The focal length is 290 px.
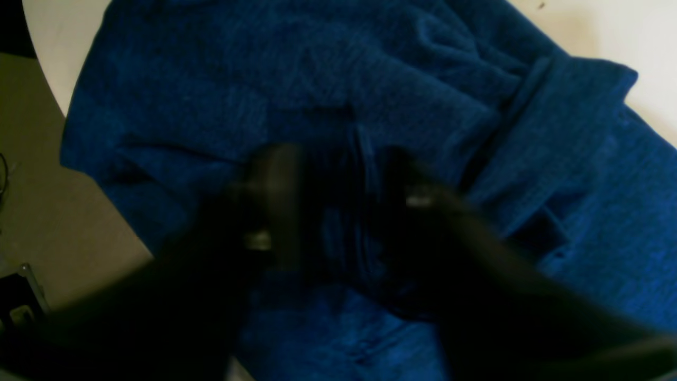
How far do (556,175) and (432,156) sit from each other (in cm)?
4.1

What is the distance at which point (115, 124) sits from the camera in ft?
0.446

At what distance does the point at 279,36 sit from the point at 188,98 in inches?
1.93

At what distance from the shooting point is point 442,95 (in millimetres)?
104

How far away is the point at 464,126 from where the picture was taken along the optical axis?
10.3 cm

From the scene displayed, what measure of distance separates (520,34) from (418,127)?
0.047 metres

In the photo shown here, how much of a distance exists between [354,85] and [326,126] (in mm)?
19

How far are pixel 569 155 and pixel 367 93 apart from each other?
72 millimetres

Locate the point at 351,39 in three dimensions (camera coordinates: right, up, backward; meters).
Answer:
(0.005, 0.058, -0.110)

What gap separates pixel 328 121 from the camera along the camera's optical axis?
0.375 ft

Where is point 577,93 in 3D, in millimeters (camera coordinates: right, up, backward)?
(81, 33, -97)

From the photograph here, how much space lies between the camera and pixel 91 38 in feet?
0.536

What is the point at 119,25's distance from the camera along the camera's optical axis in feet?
0.439

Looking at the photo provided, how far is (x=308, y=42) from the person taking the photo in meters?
0.113

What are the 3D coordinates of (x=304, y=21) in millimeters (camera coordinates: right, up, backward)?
(-14, 67, -114)

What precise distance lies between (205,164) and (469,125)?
0.109 meters

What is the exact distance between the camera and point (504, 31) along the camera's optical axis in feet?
0.332

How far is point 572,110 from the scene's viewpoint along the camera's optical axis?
0.318 feet
